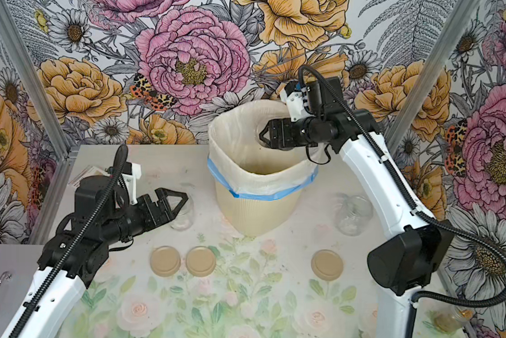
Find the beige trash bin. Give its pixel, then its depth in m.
(256, 222), 1.036 m
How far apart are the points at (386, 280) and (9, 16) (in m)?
1.069
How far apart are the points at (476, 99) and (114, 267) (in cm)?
104.6
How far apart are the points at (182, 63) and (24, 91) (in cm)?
48.4
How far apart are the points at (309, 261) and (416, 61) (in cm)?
67.7
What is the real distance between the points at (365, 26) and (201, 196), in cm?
67.7
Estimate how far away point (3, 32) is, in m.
0.907
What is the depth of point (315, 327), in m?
0.846
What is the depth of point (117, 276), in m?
0.927
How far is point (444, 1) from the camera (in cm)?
89.2
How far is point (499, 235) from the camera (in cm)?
80.3
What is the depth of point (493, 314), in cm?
81.9
